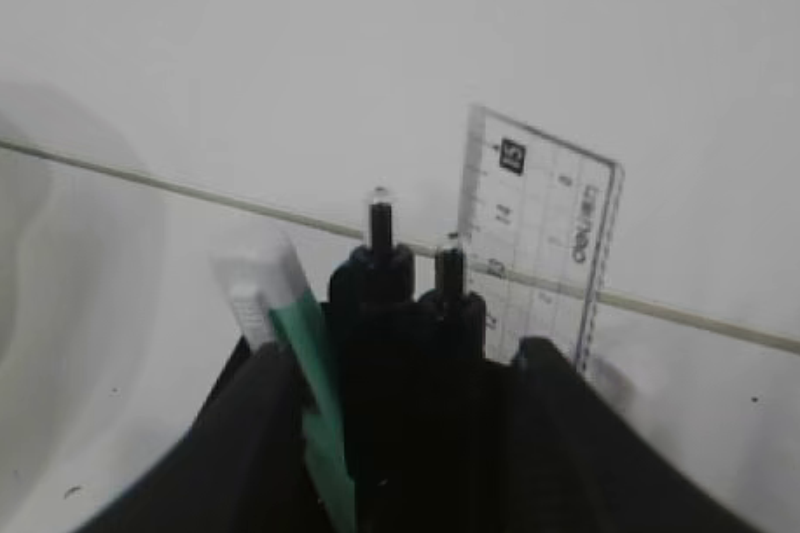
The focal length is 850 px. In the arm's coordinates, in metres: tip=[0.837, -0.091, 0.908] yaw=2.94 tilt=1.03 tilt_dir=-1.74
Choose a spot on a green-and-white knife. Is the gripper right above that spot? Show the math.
Green-and-white knife: pixel (280, 313)
Going straight down, the gripper lands at: (406, 444)
Error right in the image: about -0.021 m
Error up in the image: about 0.018 m
Image right, in the arm's axes = (cos(yaw), sin(yaw)) = (cos(2.94), sin(2.94)) = (-0.980, 0.200)
Image up, in the arm's axes = (-sin(yaw), cos(yaw)) = (-0.200, -0.980)
Move = error right * image right + error up * image up = -0.021 * (-0.980, 0.200) + 0.018 * (-0.200, -0.980) = (0.017, -0.022) m
New position = tip + move = (0.837, -0.091) + (0.017, -0.022) = (0.854, -0.113) m
Length of the move = sqrt(0.017^2 + (-0.022)^2) = 0.028 m
Lined up (within 0.02 m)? 0.028 >= 0.02, so no
